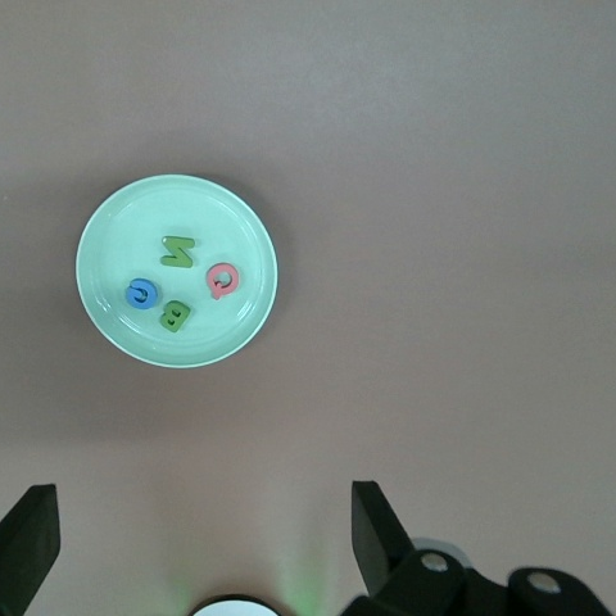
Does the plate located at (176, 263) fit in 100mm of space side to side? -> No
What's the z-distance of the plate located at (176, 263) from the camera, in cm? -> 50
